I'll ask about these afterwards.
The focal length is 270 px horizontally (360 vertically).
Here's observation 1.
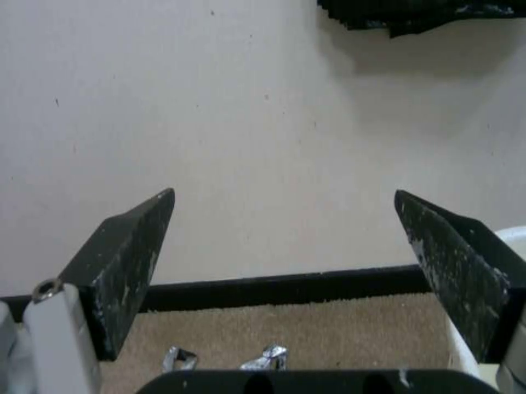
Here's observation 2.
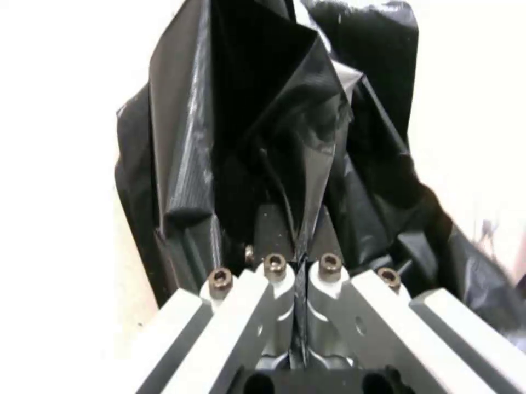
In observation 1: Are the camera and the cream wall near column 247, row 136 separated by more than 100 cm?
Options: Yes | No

No

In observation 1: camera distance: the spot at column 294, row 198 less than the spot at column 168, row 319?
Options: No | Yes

Yes

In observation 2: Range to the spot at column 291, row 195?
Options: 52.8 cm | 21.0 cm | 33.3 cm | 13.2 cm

13.2 cm

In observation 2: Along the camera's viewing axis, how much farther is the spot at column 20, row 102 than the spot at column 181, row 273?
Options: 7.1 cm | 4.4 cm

7.1 cm

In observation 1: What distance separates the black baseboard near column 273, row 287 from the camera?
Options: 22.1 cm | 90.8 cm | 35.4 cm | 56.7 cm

56.7 cm

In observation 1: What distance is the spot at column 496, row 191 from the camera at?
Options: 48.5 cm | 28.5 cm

48.5 cm

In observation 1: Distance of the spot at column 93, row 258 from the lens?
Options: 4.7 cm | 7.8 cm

7.8 cm

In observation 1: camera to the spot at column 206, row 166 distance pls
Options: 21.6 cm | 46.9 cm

46.9 cm

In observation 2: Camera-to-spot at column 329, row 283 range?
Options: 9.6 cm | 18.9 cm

9.6 cm

